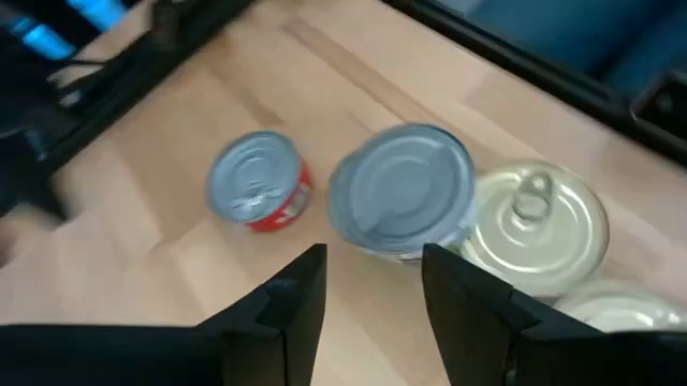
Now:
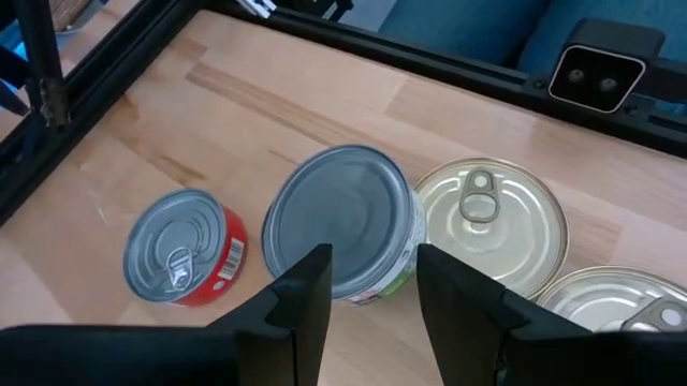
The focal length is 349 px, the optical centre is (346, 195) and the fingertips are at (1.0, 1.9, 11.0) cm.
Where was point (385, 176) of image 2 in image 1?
[455, 161]
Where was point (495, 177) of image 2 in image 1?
[554, 183]
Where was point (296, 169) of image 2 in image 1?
[371, 137]
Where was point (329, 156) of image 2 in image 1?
[404, 131]
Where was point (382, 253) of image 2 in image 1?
[435, 225]
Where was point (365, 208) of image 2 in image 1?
[428, 185]
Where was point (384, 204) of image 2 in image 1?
[447, 185]
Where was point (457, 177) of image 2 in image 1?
[518, 174]
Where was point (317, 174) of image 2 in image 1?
[390, 145]
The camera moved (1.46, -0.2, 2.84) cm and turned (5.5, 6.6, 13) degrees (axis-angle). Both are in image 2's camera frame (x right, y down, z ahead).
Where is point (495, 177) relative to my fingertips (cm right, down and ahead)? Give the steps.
Same point in image 1: (554, 183)
Lens distortion: small
With the camera's turn undone = (554, 183) rotated by (-5.5, -6.6, -13) degrees = (499, 177)
Parallax in x = 499 - 495 = 4 px, too small to triangulate
Depth by eye ≈ 19.6 cm
Right of the camera = (x - centre x) * depth / focal length = (495 - 346) * 19.6 / 349 = 8.4 cm
Down from the camera = (y - centre y) * depth / focal length = (177 - 195) * 19.6 / 349 = -1.0 cm
From the fingertips = (right, down, depth) - fingertips = (8.4, -1.0, 19.6) - (1.0, 1.9, 11.0) = (7.4, -2.9, 8.6) cm
Between the fingers? no
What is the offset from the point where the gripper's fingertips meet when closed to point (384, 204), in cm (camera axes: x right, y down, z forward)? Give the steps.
Same point in image 1: (447, 185)
Lens distortion: small
With the camera's turn undone = (447, 185) rotated by (-5.5, -6.6, -13) degrees = (404, 201)
Parallax in x = 404 - 384 = 20 px
Pixels from centre = 404 - 346 = 58 px
Depth = (focal length * move right - pixels from centre * move ahead) / parallax = (349 * 1.46 - 58 * 2.84) / 20 = (509.54 - 164.72) / 20 = 344.82 / 20 = 17.2 cm
Right of the camera = (x - centre x) * depth / focal length = (384 - 346) * 17.2 / 349 = 1.9 cm
Down from the camera = (y - centre y) * depth / focal length = (204 - 195) * 17.2 / 349 = 0.4 cm
From the fingertips = (right, down, depth) - fingertips = (1.9, 0.4, 17.2) - (1.0, 1.9, 11.0) = (0.9, -1.5, 6.2) cm
Between the fingers? no
